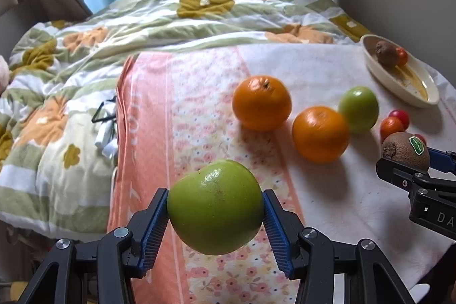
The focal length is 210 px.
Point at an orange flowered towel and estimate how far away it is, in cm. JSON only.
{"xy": [217, 288], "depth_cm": 13.6}
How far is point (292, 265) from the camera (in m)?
0.062
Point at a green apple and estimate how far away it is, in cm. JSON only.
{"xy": [217, 213], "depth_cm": 8.9}
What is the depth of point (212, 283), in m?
0.138
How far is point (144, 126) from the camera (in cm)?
23.0
